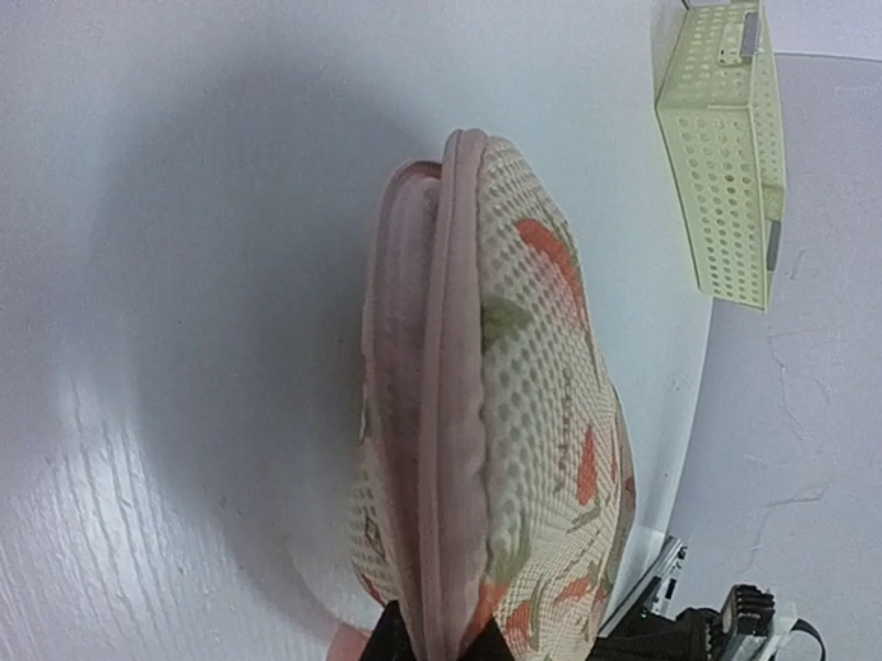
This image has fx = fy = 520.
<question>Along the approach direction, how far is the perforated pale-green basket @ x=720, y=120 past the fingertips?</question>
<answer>The perforated pale-green basket @ x=720, y=120: 31.5 centimetres.</answer>
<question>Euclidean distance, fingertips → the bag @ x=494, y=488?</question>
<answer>It's 3.7 centimetres.</answer>
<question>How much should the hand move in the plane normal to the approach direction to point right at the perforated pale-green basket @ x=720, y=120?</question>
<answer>Move 21.4 centimetres to the right and 10.9 centimetres up.</answer>
